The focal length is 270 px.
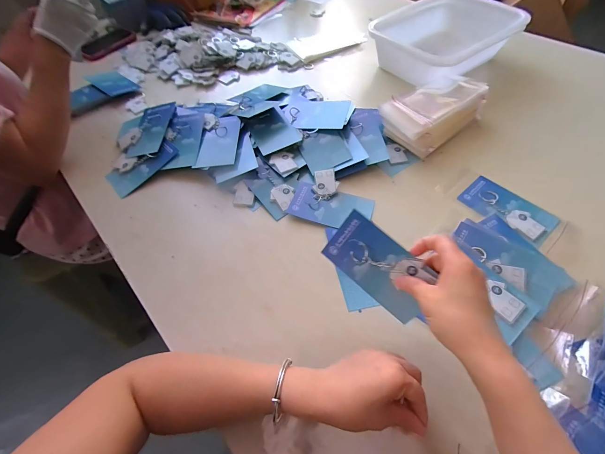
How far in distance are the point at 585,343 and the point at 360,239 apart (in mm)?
275

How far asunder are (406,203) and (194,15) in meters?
0.987

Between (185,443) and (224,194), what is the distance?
0.940 metres

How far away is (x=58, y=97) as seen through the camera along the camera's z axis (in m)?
0.538

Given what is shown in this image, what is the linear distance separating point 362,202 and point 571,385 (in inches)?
13.20

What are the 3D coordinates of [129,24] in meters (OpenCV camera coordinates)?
(-0.564, -0.663, 0.897)

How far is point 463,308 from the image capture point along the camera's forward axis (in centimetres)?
23.9

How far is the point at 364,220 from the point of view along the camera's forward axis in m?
0.323

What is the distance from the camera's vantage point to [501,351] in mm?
218

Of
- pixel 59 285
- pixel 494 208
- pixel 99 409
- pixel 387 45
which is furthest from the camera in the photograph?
pixel 59 285

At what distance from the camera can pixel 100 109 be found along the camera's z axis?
0.649m

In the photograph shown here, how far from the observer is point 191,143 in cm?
54.3

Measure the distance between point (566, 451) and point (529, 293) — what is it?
0.221 meters

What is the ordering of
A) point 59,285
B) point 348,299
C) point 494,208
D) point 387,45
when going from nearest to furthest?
1. point 348,299
2. point 494,208
3. point 387,45
4. point 59,285

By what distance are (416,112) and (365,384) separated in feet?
1.539

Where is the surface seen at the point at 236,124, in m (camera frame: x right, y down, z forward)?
(-0.135, -0.211, 0.565)

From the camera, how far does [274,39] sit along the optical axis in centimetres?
137.5

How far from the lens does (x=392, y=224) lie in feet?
1.458

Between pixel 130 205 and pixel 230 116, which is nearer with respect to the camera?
pixel 130 205

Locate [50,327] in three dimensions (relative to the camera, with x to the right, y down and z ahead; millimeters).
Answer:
(-860, 342, 939)

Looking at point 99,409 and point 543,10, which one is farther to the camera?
point 543,10

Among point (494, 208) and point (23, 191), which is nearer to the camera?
point (494, 208)

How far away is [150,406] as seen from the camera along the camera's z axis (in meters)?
0.260
